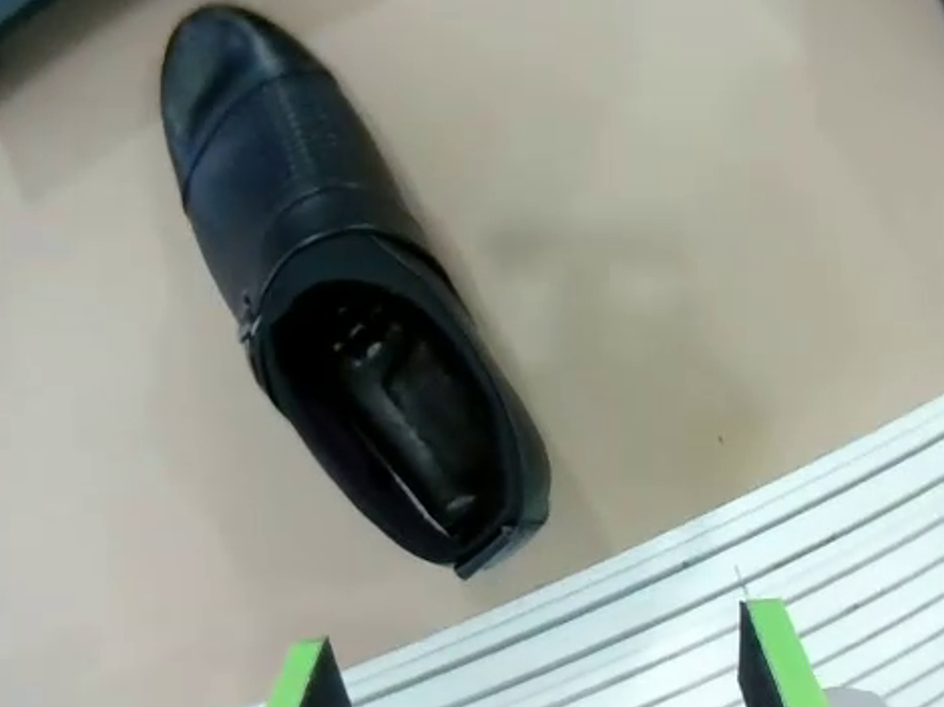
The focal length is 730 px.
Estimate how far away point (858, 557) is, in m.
0.483
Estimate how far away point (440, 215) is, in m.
0.310
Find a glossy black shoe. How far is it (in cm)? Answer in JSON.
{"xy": [356, 328], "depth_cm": 28.7}
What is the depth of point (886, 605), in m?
0.490
